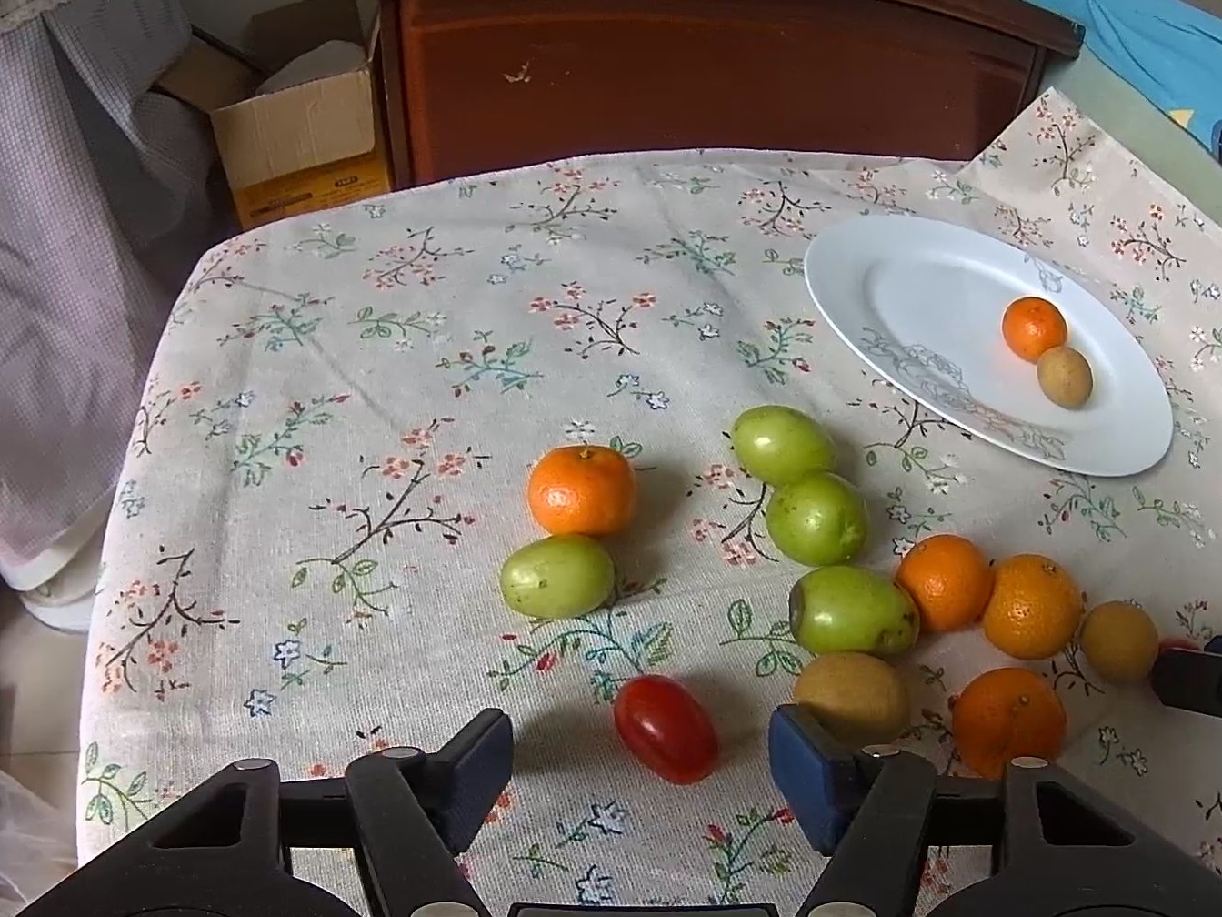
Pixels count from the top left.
Suppose the picture is shown in a mirror. Does the white plate located at (918, 292) then appear on the right?
no
Drag the kiwi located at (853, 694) horizontally toward the nearest side edge of the frame. Which of its sides is at the back, right or left?
left
Scanning the image from left to right, is the red cherry tomato located at (661, 723) passed before the kiwi?
yes
Someone facing the camera is told to glance toward the cardboard box located at (303, 148). With 12 o'clock straight ahead, should they glance nearer 9 o'clock or 3 o'clock?
3 o'clock
